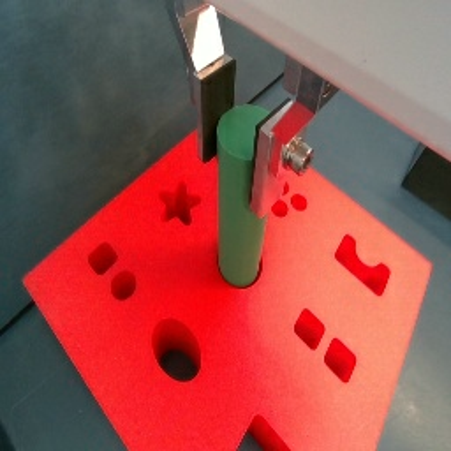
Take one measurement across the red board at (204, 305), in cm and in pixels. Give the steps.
True size ≈ 26.1 cm
Endpoints: (47, 259), (401, 363)
Size in the image = sqrt((401 - 47)^2 + (363 - 259)^2) = 369 px
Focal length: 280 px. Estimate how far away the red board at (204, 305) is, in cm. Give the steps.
Distance = focal length * true size / size in the image = 280 * 26.1 / 369 = 19.8 cm
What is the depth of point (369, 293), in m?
0.213
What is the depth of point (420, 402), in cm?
22.8
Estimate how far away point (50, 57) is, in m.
0.240
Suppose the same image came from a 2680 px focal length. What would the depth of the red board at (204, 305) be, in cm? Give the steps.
Distance = focal length * true size / size in the image = 2680 * 26.1 / 369 = 189.6 cm
